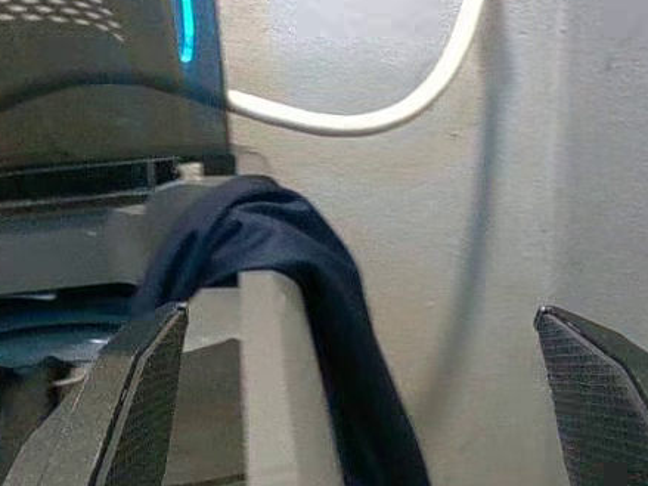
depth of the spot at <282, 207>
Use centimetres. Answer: About 30.5 cm.
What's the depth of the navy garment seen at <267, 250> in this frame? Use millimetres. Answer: About 277 mm.
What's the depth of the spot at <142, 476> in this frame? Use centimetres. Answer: About 8.4 cm.
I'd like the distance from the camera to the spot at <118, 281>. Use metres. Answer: About 0.434 m.
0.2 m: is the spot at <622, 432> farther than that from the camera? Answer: No.
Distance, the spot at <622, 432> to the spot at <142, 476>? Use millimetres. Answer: About 69 mm.
